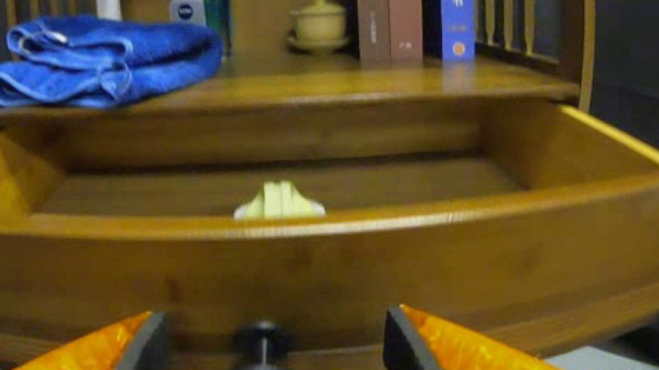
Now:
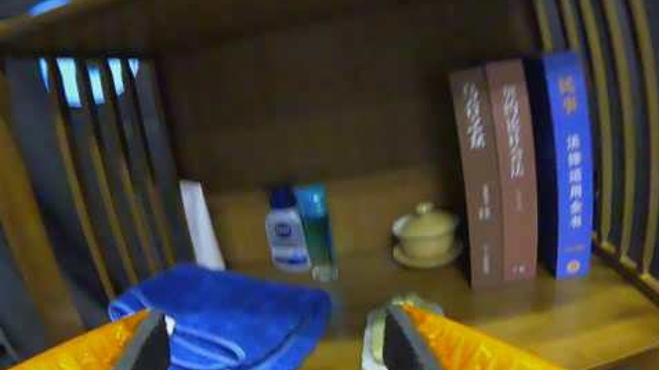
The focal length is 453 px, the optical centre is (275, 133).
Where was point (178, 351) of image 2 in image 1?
[66, 60]
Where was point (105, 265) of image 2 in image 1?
[16, 3]
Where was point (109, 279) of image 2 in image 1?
[17, 15]
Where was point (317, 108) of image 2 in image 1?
out of view
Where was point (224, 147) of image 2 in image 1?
out of view
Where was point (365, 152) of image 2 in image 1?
out of view
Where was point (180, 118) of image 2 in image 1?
out of view
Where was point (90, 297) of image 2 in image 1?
out of view
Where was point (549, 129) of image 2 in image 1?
out of view
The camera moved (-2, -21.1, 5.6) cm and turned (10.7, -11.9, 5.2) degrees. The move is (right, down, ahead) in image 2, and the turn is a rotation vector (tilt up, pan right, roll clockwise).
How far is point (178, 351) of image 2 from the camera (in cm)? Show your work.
In image 1: (66, 60)
Lens distortion: too large to triangulate
Depth ≈ 34.7 cm
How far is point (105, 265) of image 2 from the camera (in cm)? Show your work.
In image 1: (16, 3)
Lens distortion: too large to triangulate
Depth ≈ 42.6 cm
